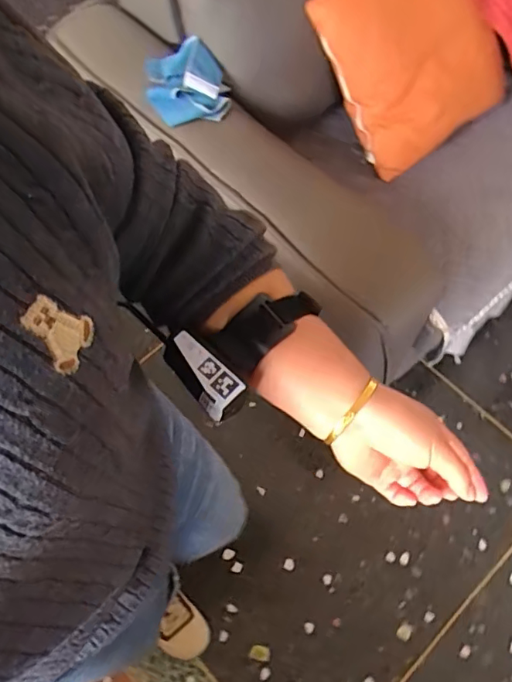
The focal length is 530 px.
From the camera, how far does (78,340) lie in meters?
0.219

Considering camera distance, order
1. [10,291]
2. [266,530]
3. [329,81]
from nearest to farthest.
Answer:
[10,291]
[329,81]
[266,530]

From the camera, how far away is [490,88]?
1.081 m

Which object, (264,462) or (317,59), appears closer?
(317,59)

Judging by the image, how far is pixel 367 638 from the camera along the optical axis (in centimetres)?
111.3

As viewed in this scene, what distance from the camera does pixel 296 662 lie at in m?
1.103

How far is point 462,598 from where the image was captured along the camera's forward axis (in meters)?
1.142

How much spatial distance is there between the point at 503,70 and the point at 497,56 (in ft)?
0.107

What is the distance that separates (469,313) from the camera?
3.257ft

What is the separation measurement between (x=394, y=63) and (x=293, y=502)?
3.095ft

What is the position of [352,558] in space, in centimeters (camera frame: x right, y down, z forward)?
(21.3, 48.3, 117.6)

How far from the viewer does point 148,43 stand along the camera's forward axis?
110.3cm

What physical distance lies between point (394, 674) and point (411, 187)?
1.002 m

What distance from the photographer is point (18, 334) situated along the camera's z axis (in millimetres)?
199

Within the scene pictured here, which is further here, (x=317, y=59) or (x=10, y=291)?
(x=317, y=59)

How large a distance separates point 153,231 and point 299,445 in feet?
3.299

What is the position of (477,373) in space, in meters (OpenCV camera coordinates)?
(0.565, 0.084, 1.354)

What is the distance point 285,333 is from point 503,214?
32.42 inches

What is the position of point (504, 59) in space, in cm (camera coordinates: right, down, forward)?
(49.6, -56.3, 105.9)

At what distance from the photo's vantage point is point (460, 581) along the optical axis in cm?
115.6

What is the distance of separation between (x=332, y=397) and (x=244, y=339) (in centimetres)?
7.4

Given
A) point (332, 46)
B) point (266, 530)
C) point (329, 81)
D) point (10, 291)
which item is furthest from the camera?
point (266, 530)
